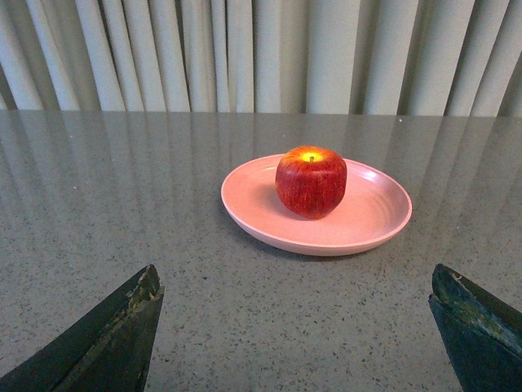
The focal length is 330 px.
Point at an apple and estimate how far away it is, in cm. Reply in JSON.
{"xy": [311, 173], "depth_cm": 29.9}
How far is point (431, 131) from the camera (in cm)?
63.1
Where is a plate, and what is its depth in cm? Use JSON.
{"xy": [373, 210], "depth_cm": 34.9}
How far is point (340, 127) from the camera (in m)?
0.640
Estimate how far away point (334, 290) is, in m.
0.255
